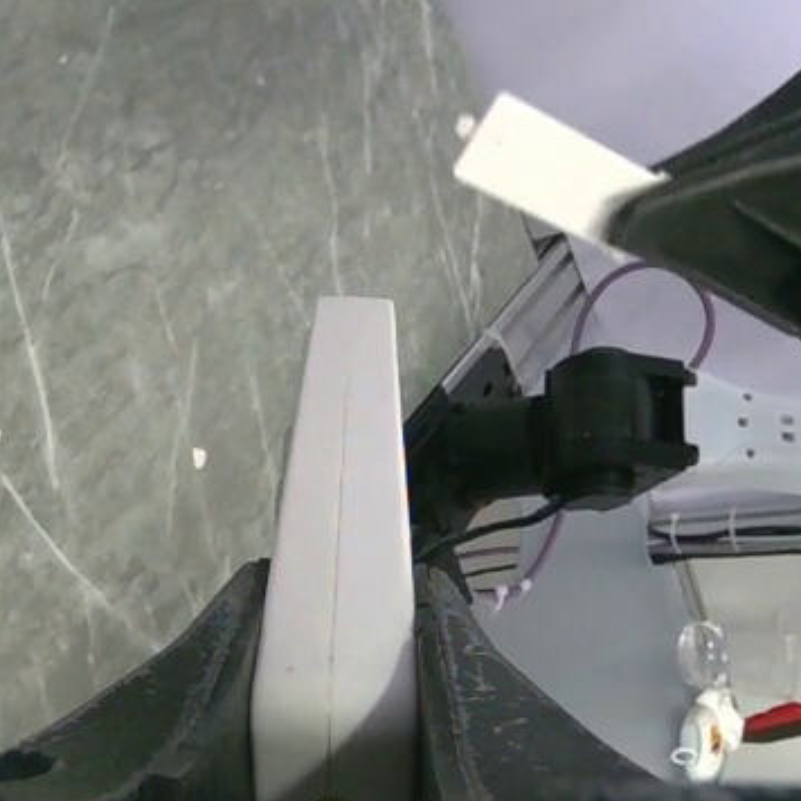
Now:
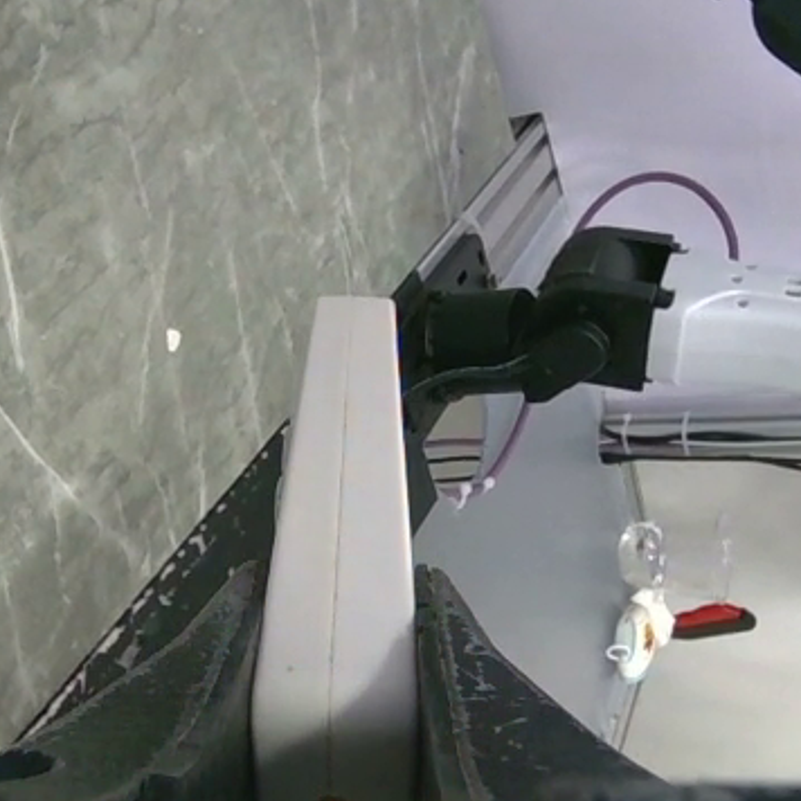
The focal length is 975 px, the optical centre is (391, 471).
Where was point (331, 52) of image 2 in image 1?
[347, 194]
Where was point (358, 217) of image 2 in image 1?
hidden
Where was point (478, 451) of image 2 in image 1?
[515, 558]
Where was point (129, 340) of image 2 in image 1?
[157, 460]
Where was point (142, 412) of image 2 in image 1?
[170, 524]
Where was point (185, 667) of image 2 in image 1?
on the gripper
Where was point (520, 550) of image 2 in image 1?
[567, 651]
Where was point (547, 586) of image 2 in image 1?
[600, 687]
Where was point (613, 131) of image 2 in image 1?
hidden
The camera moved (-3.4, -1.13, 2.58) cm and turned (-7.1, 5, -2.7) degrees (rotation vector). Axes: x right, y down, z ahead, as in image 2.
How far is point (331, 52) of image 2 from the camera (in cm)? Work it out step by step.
In image 1: (347, 194)
Lens distortion: small
Corrected for the turn = (347, 194) rotated by (7.1, -5, 2.7) degrees = (274, 51)
Shift in x = 274 - 331 = -57 px
Pixels from centre = 274 - 391 = -117 px
Depth = (focal length · move right - pixels from centre · move ahead) / shift = (975 · (-3.4) - (-117) · 2.58) / (-57) = (-3315 - (-301.86)) / (-57) = -3013.14 / (-57) = 52.9 cm
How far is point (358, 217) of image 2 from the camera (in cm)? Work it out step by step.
In image 1: hidden, so can't triangulate
Depth by eye ≈ 54.5 cm
